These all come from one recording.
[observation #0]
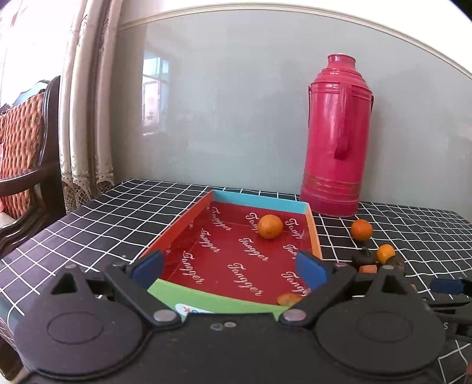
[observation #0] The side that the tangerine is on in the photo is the right.
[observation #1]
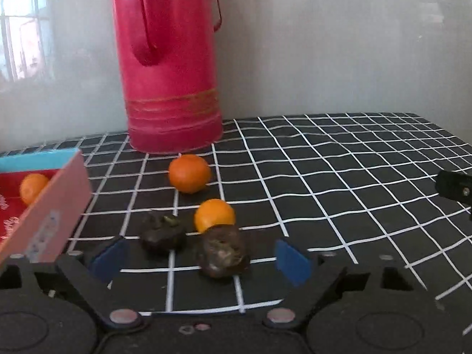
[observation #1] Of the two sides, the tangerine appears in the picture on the left.
